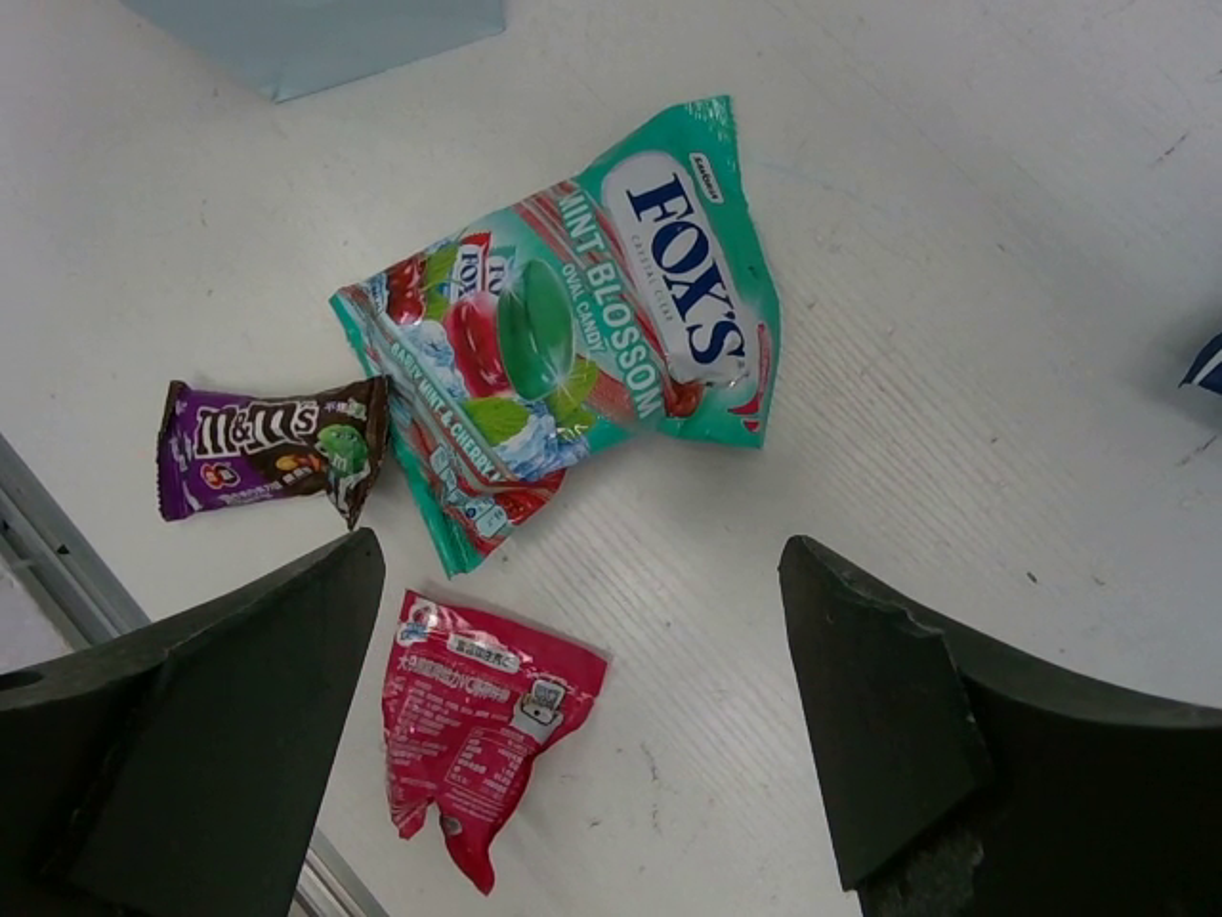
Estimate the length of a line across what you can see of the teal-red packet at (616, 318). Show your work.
Real size ≈ 15.3 cm
Edges: (394, 415), (762, 256)
Apparent size = √((762 - 394)² + (415 - 256)²) = 401 px
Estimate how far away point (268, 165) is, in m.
0.33
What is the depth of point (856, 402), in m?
0.28
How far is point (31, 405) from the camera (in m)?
0.37
